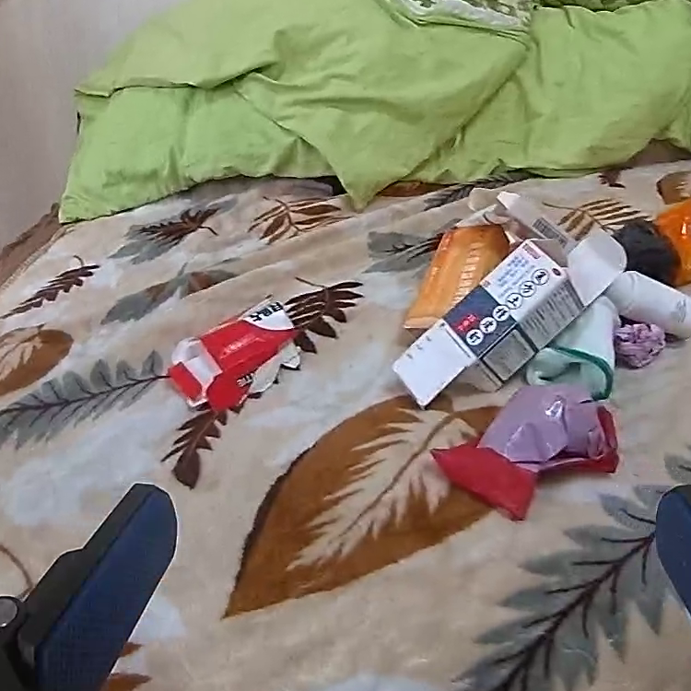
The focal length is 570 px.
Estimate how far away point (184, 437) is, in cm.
30.6
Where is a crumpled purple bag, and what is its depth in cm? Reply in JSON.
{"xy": [545, 429], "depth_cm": 23.9}
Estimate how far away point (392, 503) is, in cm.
25.1
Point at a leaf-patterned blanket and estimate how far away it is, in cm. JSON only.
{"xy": [382, 631], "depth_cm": 19.2}
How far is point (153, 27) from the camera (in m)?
0.74
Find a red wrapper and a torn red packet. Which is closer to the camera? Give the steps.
Red wrapper: pixel (484, 481), depth: about 24.5 cm
Torn red packet: pixel (235, 351), depth: about 34.2 cm
Depths: 24.5 < 34.2
Closer: red wrapper
